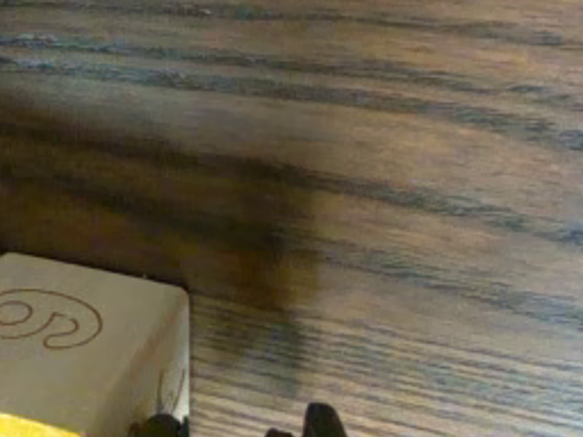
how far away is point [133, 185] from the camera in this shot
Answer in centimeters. The depth is 9.7 cm.
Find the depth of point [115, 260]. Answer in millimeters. 104 mm from the camera.
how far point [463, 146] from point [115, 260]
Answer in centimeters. Around 5.0 cm.
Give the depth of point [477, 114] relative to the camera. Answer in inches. Estimated at 3.3 in.
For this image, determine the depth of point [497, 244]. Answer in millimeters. About 90 mm from the camera.
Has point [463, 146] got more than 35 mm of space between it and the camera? yes
